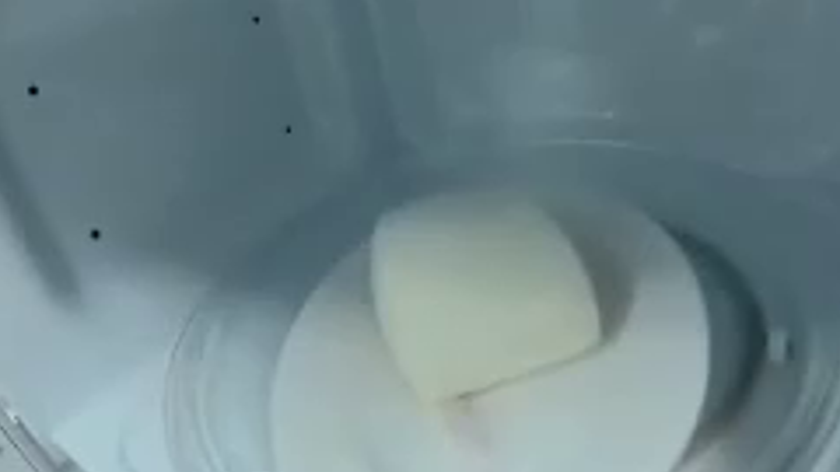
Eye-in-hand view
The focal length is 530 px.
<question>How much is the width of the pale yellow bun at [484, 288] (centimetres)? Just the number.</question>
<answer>5.8</answer>
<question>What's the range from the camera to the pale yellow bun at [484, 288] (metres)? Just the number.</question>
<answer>0.138</answer>
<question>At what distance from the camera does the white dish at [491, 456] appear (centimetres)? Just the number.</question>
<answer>12.5</answer>
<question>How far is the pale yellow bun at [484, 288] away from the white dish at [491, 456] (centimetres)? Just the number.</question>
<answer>4.3</answer>
